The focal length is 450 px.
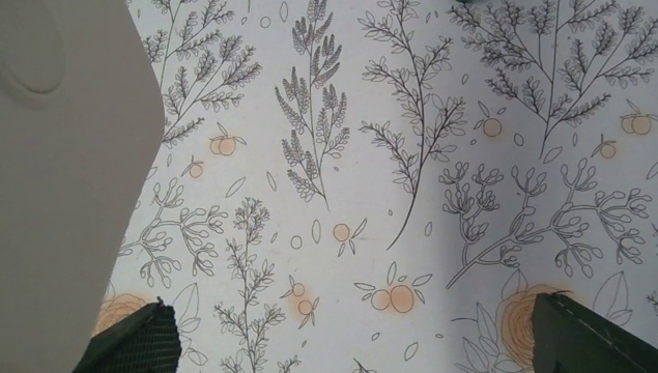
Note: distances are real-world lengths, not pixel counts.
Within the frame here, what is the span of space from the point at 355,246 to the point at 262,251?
46mm

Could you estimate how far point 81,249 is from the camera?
0.070 metres

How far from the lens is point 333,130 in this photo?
22.4 cm

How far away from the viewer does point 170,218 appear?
232mm

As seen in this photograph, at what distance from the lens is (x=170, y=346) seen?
9.7 cm

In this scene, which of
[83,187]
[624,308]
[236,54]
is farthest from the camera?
[236,54]

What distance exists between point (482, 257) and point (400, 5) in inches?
5.22

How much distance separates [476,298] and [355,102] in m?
0.111

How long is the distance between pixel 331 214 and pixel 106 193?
0.485ft

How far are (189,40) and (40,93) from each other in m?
0.188

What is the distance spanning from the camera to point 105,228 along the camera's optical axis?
0.077m

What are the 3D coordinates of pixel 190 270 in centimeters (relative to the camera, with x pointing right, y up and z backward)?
(-6.9, -4.2, -22.8)

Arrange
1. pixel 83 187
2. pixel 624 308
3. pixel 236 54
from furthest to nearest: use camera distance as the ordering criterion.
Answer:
1. pixel 236 54
2. pixel 624 308
3. pixel 83 187

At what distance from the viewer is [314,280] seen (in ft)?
0.717

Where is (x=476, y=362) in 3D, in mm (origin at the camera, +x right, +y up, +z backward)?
(68, -81, -205)

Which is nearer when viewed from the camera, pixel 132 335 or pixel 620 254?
pixel 132 335

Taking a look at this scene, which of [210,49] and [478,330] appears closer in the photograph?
[478,330]

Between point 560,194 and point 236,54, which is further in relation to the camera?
point 236,54

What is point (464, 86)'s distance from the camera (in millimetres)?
216

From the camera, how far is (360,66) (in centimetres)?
22.4

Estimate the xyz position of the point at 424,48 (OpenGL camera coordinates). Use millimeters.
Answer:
(48, 70, -220)

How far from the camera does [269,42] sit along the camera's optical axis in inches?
9.15

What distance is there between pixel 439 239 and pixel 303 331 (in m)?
0.079
